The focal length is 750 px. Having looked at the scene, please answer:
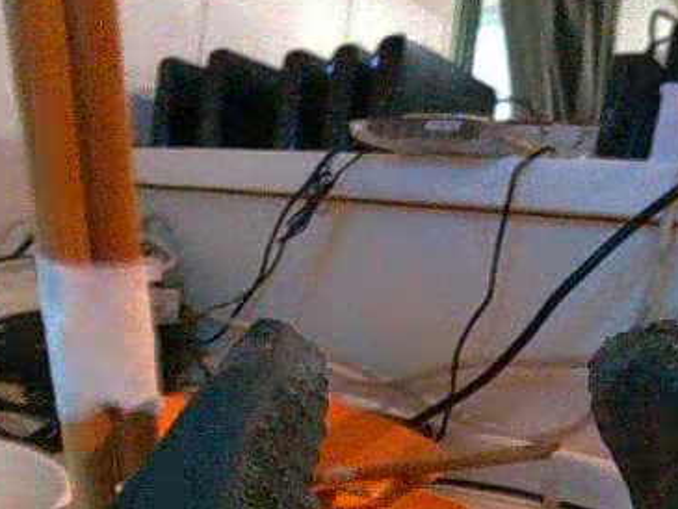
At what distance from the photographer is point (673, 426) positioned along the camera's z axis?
7.9 centimetres

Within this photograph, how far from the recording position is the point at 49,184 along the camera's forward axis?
112 millimetres

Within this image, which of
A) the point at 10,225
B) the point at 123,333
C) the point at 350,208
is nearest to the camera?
the point at 123,333

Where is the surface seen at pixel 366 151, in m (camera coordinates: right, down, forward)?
(0.023, -0.081, 0.595)

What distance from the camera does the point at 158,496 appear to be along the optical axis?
68 millimetres

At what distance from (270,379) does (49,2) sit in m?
0.059

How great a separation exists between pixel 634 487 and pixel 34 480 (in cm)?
24.4

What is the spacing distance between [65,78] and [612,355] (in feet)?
0.275

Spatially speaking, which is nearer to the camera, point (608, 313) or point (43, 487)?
point (43, 487)

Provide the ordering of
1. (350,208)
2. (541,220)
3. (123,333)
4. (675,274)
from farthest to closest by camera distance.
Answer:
(350,208)
(541,220)
(675,274)
(123,333)

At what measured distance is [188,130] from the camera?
2.762 feet

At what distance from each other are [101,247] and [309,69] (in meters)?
0.654

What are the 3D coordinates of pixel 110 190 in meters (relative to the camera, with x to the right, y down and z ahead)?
(-0.033, -0.009, 0.114)

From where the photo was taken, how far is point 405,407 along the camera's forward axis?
0.541 metres

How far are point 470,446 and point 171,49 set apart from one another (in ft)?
2.085

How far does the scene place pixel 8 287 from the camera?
66.6 centimetres

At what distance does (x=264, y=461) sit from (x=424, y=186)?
0.486 metres

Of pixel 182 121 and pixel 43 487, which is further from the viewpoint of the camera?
pixel 182 121

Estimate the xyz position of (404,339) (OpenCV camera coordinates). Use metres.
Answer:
(0.049, 0.064, 0.559)

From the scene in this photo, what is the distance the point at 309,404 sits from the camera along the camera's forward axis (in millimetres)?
94

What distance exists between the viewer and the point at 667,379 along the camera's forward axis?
0.083 meters

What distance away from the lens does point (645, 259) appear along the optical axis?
0.443 meters

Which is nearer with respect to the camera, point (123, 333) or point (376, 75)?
point (123, 333)
